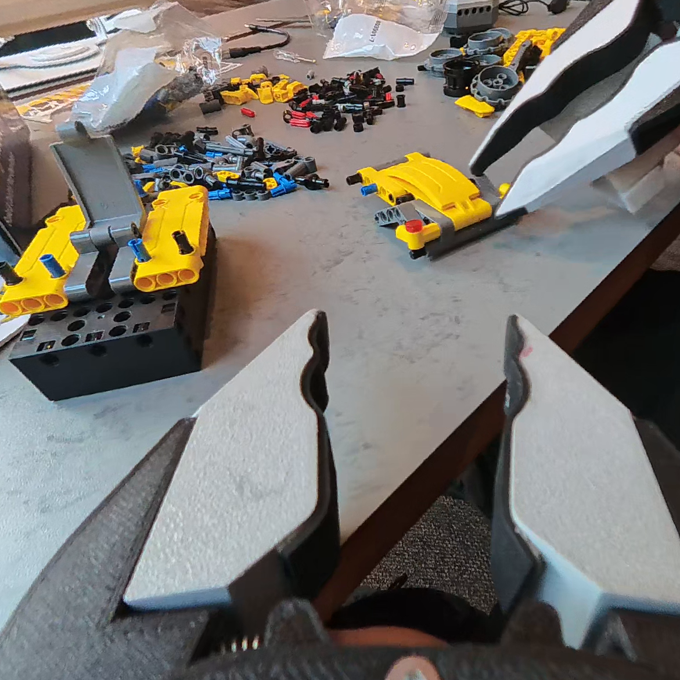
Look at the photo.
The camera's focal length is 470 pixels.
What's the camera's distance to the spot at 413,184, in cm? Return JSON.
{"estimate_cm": 24.4}
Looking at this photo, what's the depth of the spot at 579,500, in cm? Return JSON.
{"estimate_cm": 6.8}
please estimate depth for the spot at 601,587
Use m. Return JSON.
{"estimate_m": 0.056}
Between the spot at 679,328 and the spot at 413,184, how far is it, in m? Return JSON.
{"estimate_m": 0.191}
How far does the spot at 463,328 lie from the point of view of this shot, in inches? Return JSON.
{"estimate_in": 7.4}
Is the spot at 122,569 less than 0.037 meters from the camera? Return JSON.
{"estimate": false}
